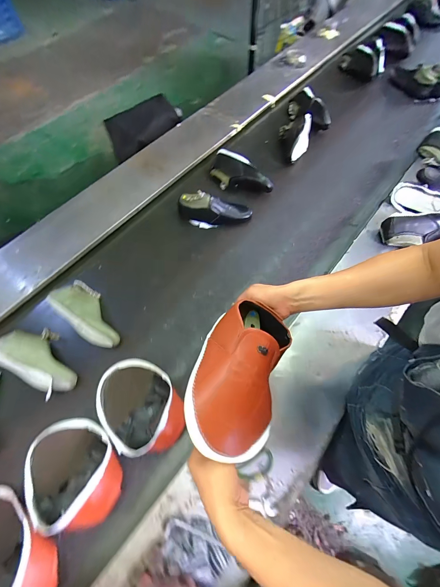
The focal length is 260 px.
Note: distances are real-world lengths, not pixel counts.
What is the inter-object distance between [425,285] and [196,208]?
2.250ft

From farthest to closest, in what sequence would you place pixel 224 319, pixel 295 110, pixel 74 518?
pixel 295 110 > pixel 74 518 > pixel 224 319

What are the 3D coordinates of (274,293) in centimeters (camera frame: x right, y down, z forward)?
(10.0, 0.0, 47.7)

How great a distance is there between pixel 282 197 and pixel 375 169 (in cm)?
40.4

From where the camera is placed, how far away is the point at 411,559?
968 mm

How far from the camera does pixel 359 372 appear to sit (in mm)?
620

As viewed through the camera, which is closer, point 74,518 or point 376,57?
point 74,518

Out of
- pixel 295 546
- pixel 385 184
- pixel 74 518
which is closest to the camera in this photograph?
pixel 295 546

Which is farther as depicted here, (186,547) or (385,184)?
(385,184)

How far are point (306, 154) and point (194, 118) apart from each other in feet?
1.596

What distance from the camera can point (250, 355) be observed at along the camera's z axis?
1.342ft

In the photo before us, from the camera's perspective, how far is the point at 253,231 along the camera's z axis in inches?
36.25

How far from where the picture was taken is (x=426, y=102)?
3.541ft

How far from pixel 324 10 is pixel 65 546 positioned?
2335mm

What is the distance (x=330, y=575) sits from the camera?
0.282 meters

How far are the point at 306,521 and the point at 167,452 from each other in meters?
0.810

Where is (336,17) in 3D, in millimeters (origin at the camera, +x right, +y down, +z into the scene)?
(567, -1343, 1276)

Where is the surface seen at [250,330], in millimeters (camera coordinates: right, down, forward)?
(49, 60, 425)

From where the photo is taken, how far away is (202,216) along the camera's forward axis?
2.997ft

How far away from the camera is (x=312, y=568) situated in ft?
0.940

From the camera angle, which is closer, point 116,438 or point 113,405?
point 116,438

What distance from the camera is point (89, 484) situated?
1.816 ft

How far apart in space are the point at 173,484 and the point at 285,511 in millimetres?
251
